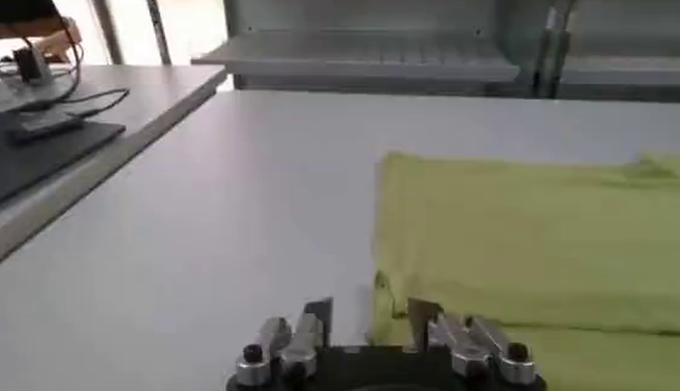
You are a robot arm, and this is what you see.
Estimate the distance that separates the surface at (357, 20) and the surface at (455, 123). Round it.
98 cm
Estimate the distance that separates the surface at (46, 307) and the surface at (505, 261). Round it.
34 cm
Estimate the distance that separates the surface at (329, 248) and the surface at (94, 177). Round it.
31 cm
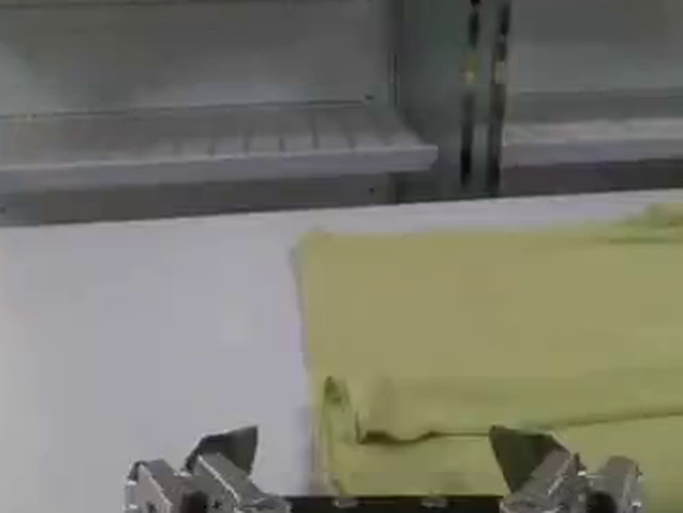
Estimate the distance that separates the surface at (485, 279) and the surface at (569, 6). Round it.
112 cm
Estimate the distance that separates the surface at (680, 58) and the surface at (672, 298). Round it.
123 cm
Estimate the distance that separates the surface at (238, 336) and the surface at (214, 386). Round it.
5 cm
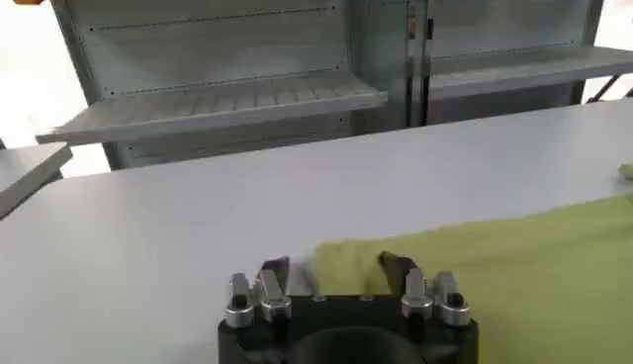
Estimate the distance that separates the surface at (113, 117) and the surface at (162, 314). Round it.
89 cm
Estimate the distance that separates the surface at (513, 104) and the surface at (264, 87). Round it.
106 cm
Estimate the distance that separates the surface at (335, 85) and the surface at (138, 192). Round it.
79 cm
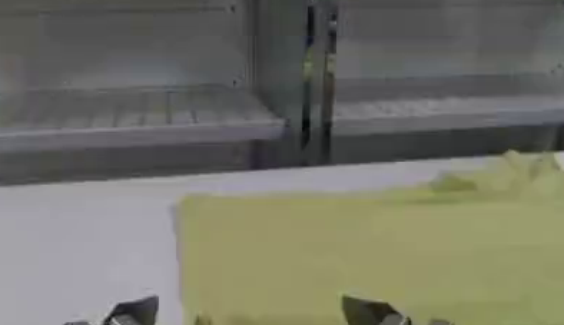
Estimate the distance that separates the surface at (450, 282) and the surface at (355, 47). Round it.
115 cm
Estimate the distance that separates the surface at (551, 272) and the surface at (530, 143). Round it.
140 cm
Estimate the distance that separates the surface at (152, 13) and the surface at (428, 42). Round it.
80 cm
